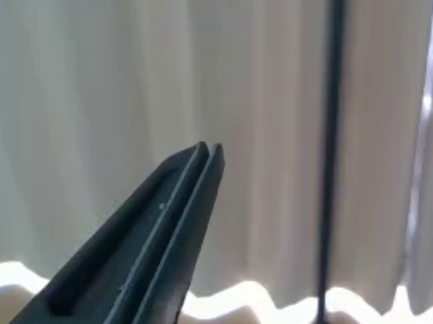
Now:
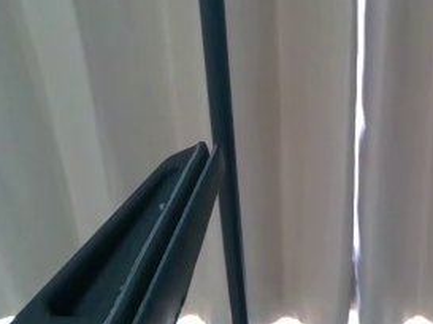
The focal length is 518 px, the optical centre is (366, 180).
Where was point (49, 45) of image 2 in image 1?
[161, 25]
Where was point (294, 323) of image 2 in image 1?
[346, 293]
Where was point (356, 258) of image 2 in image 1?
[409, 238]
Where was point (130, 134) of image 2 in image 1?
[221, 108]
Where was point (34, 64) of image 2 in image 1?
[144, 41]
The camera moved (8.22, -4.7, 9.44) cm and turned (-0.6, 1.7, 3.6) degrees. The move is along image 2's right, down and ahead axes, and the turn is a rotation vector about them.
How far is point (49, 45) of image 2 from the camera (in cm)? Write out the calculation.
Same point in image 1: (161, 25)
Lens distortion: small
Without the rotation = (161, 25) rotated by (0.6, -1.7, -3.6) degrees = (133, 31)
Disparity in x = 133 − 49 = 84 px
Pixels from centre = 133 − 366 = -233 px
Depth = (focal length × move right − pixels from centre × move ahead) ÷ disparity = (518 × 8.22 − (-233) × 9.44) ÷ 84 = (4257.96 − (-2199.52)) ÷ 84 = 6457.48 ÷ 84 = 76.9 cm
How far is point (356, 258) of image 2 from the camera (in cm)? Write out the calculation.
Same point in image 1: (409, 238)
Lens distortion: small
Without the rotation = (409, 238) rotated by (0.6, -1.7, -3.6) degrees = (397, 230)
Disparity in x = 397 − 356 = 41 px
Pixels from centre = 397 − 366 = 31 px
Depth = (focal length × move right − pixels from centre × move ahead) ÷ disparity = (518 × 8.22 − 31 × 9.44) ÷ 41 = (4257.96 − 292.64) ÷ 41 = 3965.32 ÷ 41 = 96.7 cm
